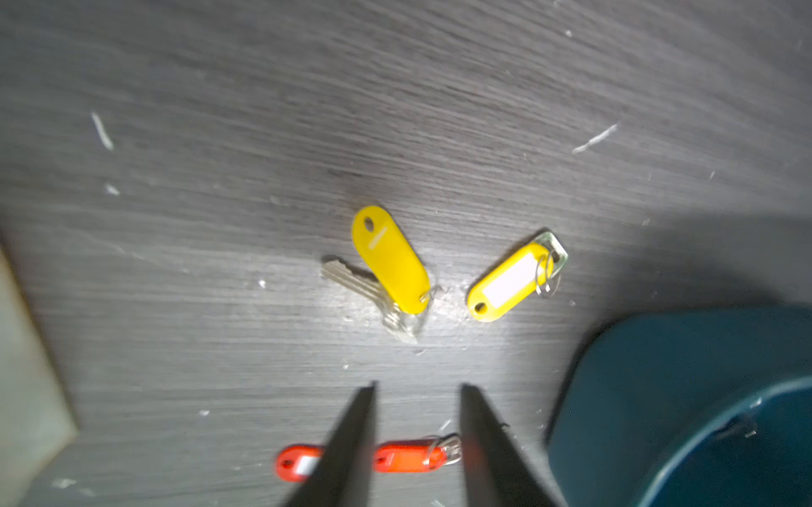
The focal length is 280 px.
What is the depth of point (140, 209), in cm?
9.9
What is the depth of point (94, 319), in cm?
10.9
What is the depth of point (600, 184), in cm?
14.0
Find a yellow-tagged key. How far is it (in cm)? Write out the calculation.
Location: (382, 245)
Endpoints: (359, 211), (424, 309)
Span in the image = sqrt((424 - 359)**2 + (309 - 211)**2) = 118 px
Physical span ~ 5.3 cm
Distance from the camera = focal length * physical span / span in the image = 280 * 5.3 / 118 = 12.6 cm
